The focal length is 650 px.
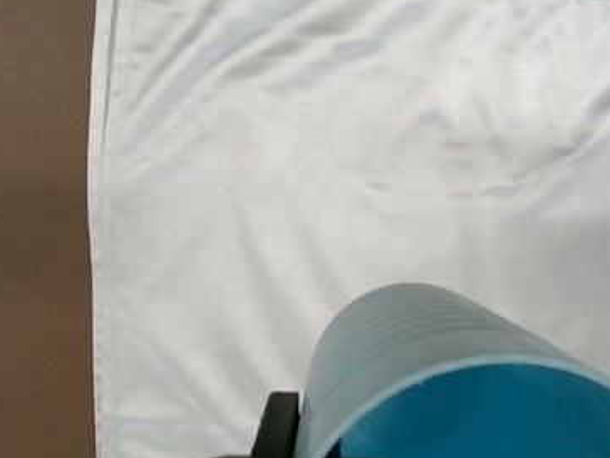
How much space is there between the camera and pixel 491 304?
48.0 centimetres

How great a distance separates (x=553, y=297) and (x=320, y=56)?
0.249 meters

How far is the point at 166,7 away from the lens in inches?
16.79

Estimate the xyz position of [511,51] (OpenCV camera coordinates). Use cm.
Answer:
(14.5, -12.5, 44.3)

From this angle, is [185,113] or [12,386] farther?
[12,386]

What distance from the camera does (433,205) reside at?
463 mm

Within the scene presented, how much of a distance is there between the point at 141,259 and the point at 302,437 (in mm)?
340

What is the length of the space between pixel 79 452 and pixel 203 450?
0.294 feet

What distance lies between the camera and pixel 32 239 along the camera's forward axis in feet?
1.501

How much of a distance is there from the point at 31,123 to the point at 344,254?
0.231 m

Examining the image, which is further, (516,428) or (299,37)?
(299,37)

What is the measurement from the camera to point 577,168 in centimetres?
46.2

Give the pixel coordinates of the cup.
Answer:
(473, 373)

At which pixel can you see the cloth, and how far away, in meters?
(389, 130), 0.451 meters

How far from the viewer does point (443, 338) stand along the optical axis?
13.5 centimetres

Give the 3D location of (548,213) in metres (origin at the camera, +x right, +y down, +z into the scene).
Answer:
(0.180, -0.011, 0.468)

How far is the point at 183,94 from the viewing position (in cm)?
43.9

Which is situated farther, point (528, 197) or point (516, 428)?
point (528, 197)

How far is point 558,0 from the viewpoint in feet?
1.434
